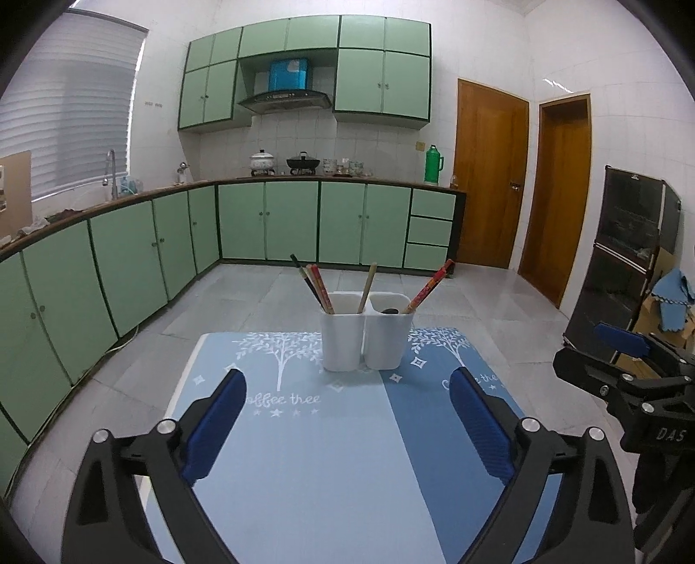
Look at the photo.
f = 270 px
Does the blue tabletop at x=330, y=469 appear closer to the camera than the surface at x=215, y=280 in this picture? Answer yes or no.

Yes.

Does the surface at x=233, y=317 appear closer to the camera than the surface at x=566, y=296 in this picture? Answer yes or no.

Yes.

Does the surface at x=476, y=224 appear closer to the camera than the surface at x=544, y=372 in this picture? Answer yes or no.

No.

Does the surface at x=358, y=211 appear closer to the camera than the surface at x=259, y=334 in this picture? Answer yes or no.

No.

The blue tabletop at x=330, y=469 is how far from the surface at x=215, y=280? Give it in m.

2.0 m.

